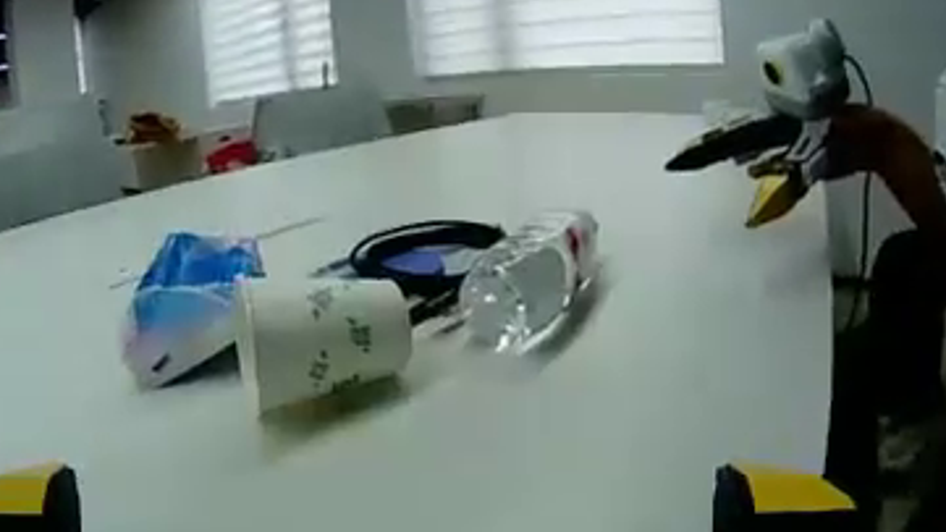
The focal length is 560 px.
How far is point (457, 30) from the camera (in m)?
2.845
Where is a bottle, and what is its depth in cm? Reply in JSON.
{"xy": [520, 286], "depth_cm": 31.1}
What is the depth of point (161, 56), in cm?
484.1
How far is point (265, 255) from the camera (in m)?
0.562
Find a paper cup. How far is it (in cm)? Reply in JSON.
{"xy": [318, 336], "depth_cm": 26.0}
